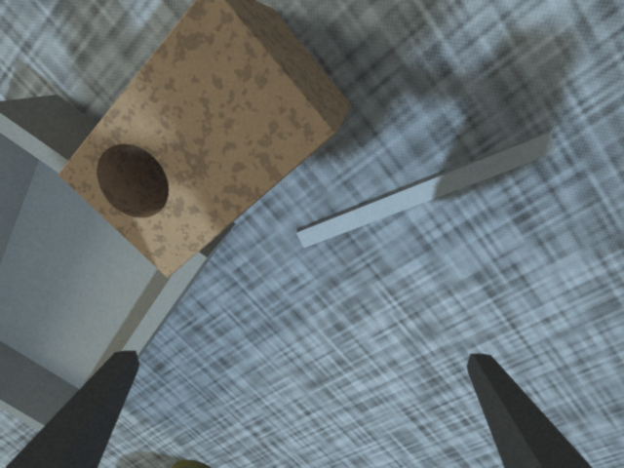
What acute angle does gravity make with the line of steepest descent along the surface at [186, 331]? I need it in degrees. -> 90 degrees
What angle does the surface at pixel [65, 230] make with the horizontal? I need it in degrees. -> 0 degrees
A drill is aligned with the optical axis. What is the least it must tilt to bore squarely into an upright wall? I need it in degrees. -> 64 degrees
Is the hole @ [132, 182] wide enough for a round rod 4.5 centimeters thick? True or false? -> False
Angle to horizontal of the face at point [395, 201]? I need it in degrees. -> 0 degrees
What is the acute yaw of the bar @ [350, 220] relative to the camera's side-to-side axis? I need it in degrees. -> 26 degrees
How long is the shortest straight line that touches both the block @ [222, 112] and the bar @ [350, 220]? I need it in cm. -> 3.2 centimeters
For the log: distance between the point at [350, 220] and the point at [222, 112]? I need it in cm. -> 10.1 centimeters
